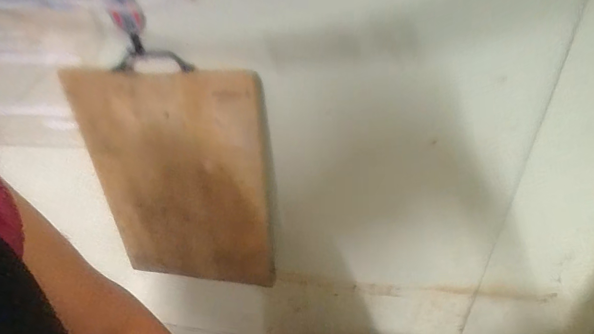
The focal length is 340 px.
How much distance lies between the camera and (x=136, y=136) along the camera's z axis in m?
0.510

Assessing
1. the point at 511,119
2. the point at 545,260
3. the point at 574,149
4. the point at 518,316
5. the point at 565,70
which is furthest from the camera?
the point at 518,316

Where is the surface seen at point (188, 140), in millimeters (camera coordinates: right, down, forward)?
(-160, -39, 502)

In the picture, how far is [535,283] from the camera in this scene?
0.570m

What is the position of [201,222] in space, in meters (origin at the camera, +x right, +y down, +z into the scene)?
(-0.159, 0.093, 0.566)

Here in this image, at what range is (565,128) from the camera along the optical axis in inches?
16.14

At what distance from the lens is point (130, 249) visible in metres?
0.664

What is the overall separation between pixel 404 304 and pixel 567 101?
17.75 inches

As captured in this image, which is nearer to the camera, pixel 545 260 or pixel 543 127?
pixel 543 127

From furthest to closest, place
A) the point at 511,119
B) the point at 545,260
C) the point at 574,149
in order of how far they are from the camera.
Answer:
the point at 545,260 → the point at 511,119 → the point at 574,149

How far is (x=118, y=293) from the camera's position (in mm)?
356

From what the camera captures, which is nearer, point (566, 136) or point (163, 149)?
point (566, 136)

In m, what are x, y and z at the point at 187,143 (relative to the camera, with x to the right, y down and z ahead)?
(-0.161, -0.034, 0.504)

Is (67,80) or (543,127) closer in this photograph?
(543,127)

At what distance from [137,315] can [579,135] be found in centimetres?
54.6

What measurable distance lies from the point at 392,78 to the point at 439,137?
0.462 feet

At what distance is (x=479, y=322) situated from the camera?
0.655 metres

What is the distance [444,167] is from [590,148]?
19.4cm

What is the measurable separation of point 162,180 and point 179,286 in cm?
37.5

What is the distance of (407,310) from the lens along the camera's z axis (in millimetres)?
678

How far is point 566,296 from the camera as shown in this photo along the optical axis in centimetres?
57.0

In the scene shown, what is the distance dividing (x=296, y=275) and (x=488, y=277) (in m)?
0.348

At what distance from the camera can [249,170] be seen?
0.509m
